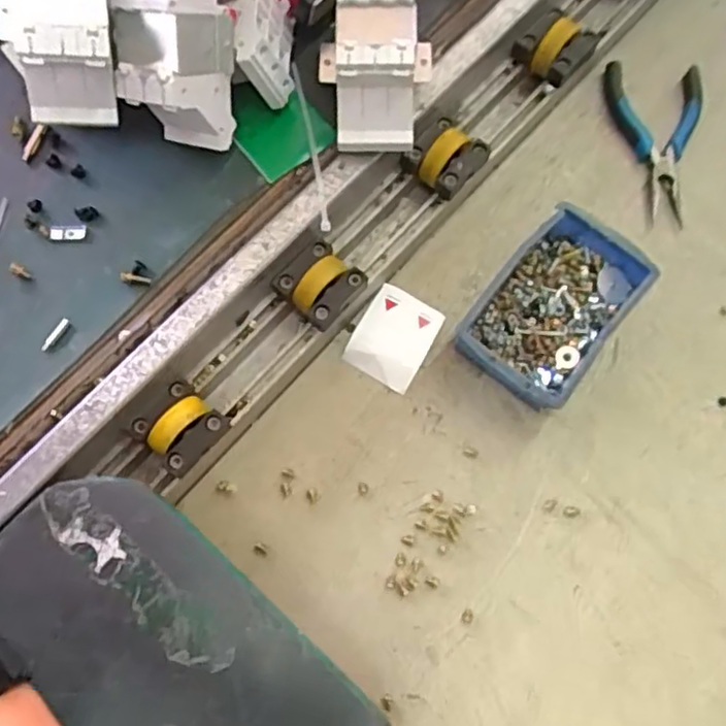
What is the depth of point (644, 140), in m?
0.573
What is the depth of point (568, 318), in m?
0.496
